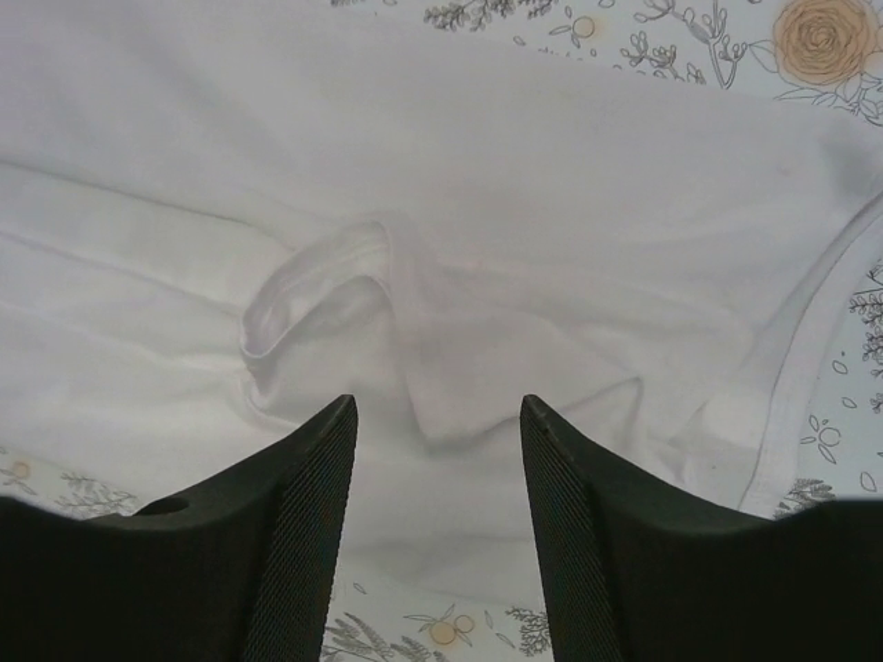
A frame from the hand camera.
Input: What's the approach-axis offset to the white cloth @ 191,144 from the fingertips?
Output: I'd say 5.7 in.
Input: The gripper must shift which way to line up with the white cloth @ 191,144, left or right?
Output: That's left.
